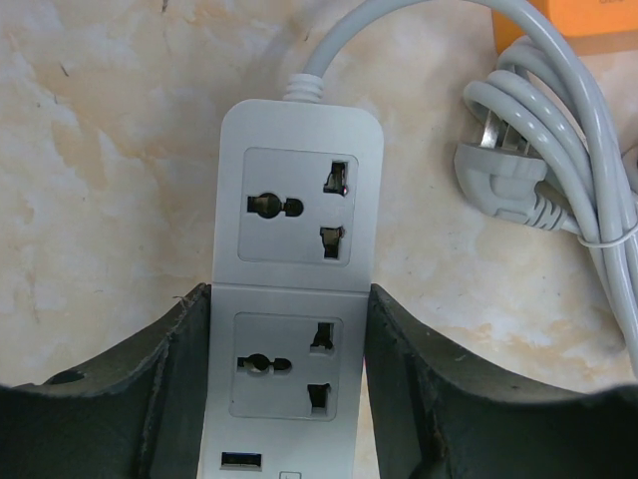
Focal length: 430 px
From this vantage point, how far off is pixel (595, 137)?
162 mm
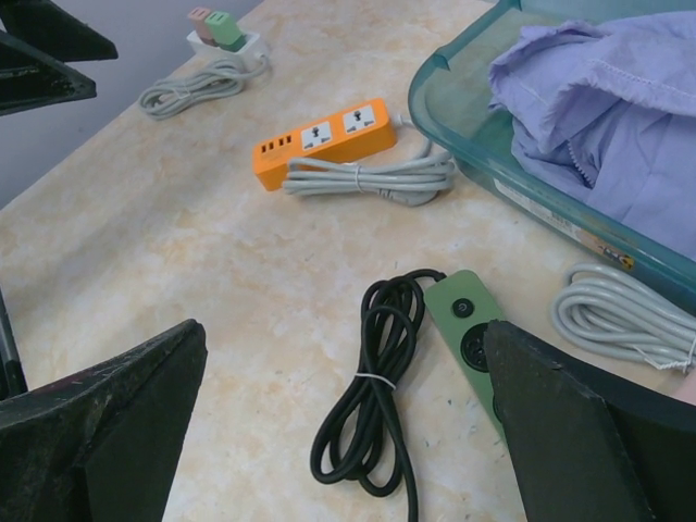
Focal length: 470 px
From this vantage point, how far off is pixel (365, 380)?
353 mm
